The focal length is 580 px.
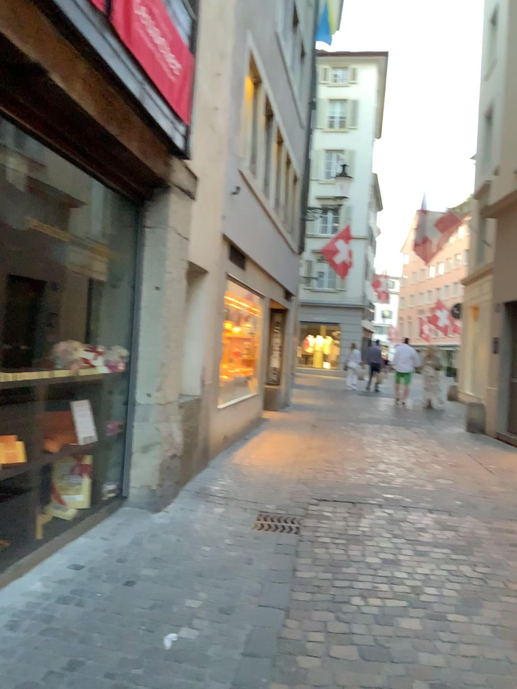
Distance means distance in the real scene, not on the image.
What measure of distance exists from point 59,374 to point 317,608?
2221 mm

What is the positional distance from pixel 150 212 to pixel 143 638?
3.07 metres

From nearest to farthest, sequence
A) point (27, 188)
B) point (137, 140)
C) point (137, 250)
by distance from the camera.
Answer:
1. point (137, 140)
2. point (27, 188)
3. point (137, 250)

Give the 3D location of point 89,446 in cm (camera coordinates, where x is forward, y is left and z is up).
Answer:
(416, 122, -79)

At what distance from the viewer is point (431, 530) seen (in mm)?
4512

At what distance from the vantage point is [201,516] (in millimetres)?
4488

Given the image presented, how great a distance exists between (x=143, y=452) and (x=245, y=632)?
2.08 m

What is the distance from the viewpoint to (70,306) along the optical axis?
456cm

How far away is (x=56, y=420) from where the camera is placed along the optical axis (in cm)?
405

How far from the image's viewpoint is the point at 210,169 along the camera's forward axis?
4.96 meters

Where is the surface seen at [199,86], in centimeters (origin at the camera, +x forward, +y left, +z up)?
(457, 46, 199)

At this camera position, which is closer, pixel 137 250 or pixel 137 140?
pixel 137 140

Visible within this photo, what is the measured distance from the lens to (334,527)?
4.51 m

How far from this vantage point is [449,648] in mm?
2691

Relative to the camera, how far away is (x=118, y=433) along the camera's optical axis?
4422mm

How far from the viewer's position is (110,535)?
3.88m

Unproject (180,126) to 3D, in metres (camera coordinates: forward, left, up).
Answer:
(4.04, 0.54, 1.48)

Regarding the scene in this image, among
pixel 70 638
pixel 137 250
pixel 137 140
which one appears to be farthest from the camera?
pixel 137 250

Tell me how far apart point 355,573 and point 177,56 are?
360cm

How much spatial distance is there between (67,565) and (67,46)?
281 centimetres

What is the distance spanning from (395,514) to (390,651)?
2.35m

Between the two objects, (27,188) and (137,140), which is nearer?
(137,140)
